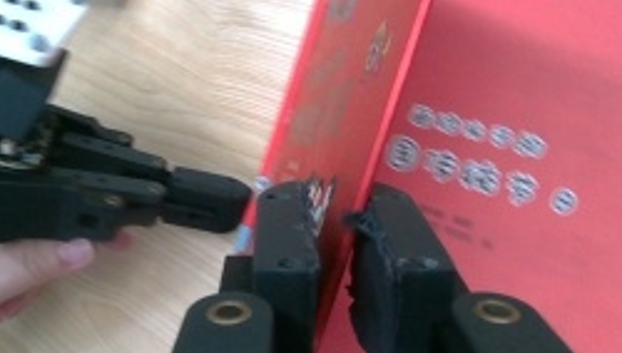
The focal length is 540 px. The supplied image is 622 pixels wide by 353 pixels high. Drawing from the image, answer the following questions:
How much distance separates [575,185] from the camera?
22.2 cm

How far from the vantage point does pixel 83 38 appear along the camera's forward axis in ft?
1.080

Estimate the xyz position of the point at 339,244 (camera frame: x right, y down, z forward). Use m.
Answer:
(0.005, 0.012, 0.097)

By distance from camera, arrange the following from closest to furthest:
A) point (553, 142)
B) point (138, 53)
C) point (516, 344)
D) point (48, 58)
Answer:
1. point (516, 344)
2. point (48, 58)
3. point (553, 142)
4. point (138, 53)

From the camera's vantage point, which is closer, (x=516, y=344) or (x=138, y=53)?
(x=516, y=344)

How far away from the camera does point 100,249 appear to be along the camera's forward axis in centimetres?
30.6

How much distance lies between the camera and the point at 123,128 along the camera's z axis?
1.016ft

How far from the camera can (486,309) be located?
73mm

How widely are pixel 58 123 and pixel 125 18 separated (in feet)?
0.331

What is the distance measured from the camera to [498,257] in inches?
8.98

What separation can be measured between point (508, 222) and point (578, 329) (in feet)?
0.160

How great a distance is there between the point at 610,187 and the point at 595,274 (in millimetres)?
35

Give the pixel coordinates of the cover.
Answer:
(381,33)

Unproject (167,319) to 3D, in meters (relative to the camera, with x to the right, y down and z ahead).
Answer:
(-0.077, 0.077, 0.284)

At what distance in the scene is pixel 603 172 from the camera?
0.718ft

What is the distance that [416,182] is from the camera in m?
0.244

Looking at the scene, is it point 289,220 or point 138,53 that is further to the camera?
point 138,53

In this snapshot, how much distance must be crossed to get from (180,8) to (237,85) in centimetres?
6.2
